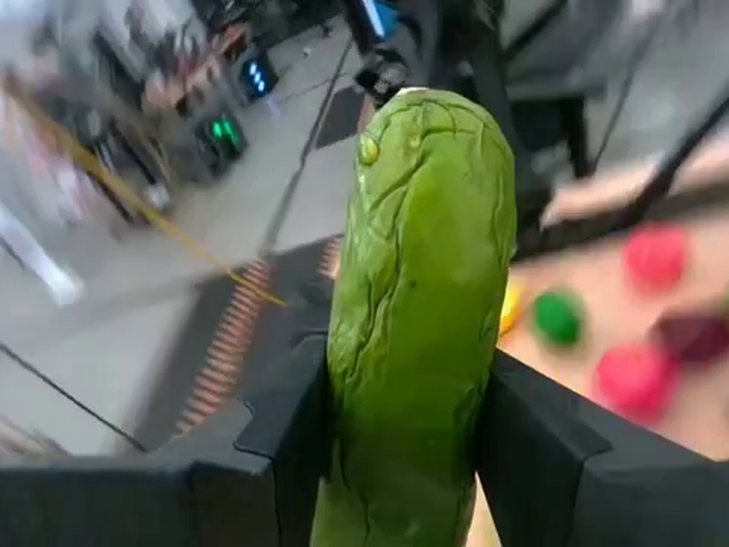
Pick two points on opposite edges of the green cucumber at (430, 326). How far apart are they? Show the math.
Physical span ≈ 2.8 cm
Opposite edges: (331, 310), (496, 337)
Apparent span = √((496 - 331)² + (337 - 310)²) = 167 px
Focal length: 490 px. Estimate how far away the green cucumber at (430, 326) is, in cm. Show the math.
Distance from the camera = focal length × physical span / apparent span = 490 × 2.8 / 167 = 8.2 cm
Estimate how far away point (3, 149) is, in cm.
439.6
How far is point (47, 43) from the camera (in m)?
4.424
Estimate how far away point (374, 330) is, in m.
0.080
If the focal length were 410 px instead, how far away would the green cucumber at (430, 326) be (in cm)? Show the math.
Distance from the camera = focal length × physical span / apparent span = 410 × 2.8 / 167 = 6.9 cm
